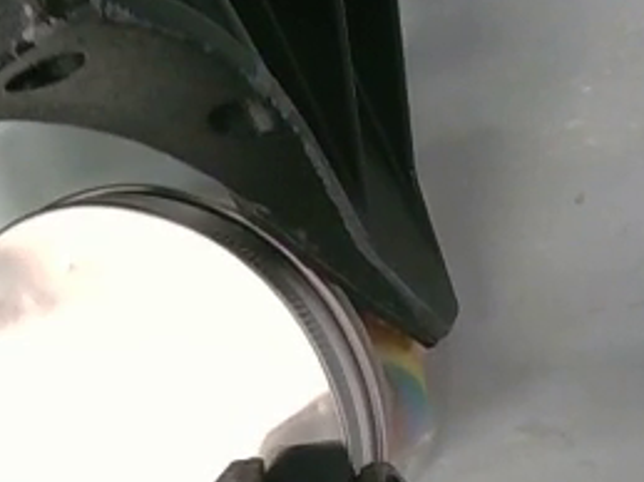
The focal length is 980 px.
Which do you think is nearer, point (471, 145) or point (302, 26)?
point (302, 26)

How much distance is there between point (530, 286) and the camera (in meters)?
0.196

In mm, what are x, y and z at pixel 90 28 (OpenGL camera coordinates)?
(-20, 18, -89)

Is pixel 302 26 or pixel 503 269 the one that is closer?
pixel 302 26

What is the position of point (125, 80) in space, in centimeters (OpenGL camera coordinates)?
(-2.1, 1.7, -10.6)

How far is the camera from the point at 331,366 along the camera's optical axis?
0.148 metres

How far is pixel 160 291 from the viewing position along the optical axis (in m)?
0.153

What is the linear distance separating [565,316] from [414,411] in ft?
0.124

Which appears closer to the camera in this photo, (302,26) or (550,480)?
(302,26)

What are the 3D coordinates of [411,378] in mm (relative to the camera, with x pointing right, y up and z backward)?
(16, -26, -178)

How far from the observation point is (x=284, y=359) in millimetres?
148

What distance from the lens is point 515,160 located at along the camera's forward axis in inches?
7.66

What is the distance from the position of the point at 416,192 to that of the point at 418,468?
6.5 cm

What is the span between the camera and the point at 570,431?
19.5 centimetres

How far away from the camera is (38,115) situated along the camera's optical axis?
4.14 inches

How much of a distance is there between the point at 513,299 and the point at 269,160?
3.26 inches

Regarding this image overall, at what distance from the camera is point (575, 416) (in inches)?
7.67

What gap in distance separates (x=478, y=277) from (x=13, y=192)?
117mm

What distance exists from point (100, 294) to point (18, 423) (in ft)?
0.094

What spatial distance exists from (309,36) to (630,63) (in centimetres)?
6.7

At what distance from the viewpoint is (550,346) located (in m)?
0.195
